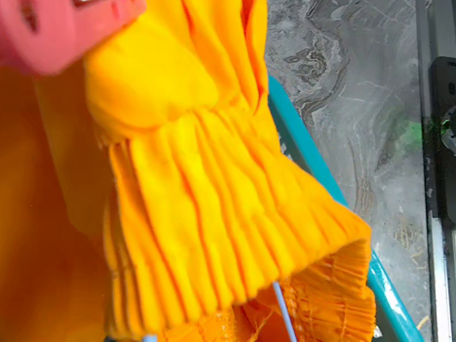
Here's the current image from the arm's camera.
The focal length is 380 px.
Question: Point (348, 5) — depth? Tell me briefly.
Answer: The z-distance from the camera to point (348, 5) is 54.3cm.

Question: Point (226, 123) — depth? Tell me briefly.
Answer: The z-distance from the camera to point (226, 123) is 10.5cm.

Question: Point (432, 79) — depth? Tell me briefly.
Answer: The z-distance from the camera to point (432, 79) is 49.2cm.

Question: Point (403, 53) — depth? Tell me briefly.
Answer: The z-distance from the camera to point (403, 53) is 51.0cm.

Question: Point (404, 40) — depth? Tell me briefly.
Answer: The z-distance from the camera to point (404, 40) is 51.9cm.

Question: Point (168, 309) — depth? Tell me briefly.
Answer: The z-distance from the camera to point (168, 309) is 7.7cm.

